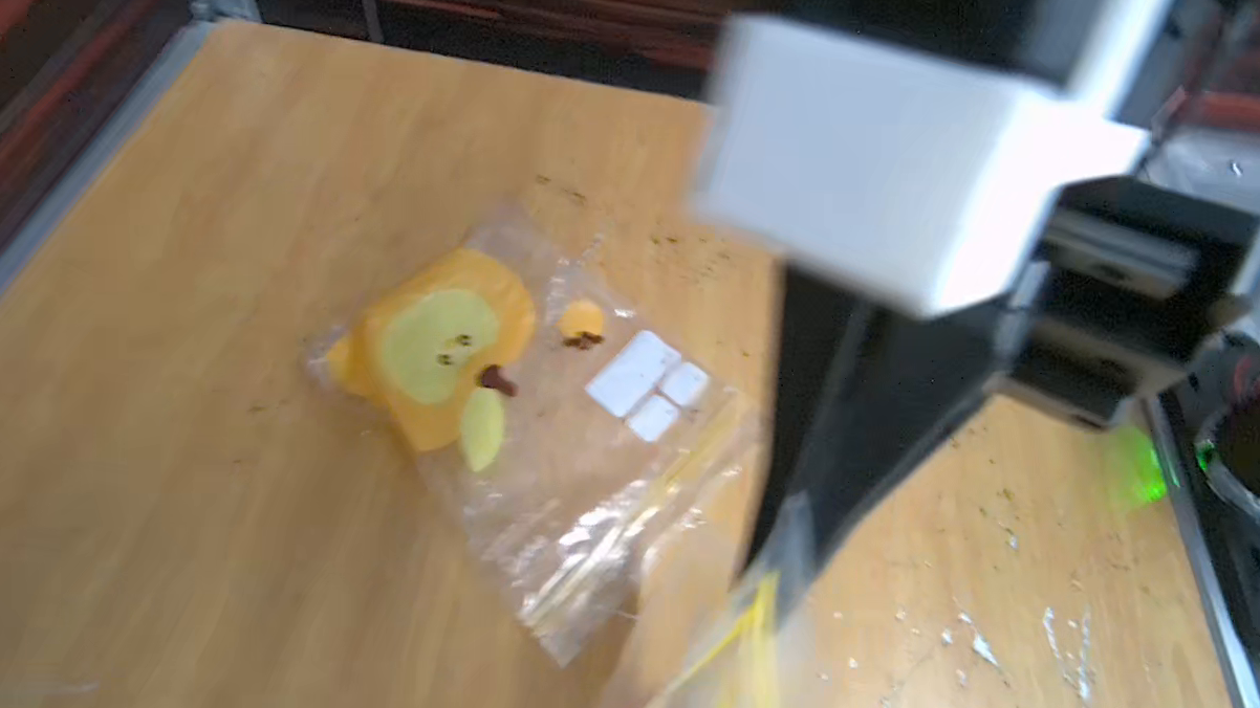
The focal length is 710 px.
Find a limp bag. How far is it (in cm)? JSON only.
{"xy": [574, 436], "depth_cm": 39.6}
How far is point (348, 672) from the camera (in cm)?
32.3
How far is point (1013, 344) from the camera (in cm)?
13.1
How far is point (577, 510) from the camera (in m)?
0.373
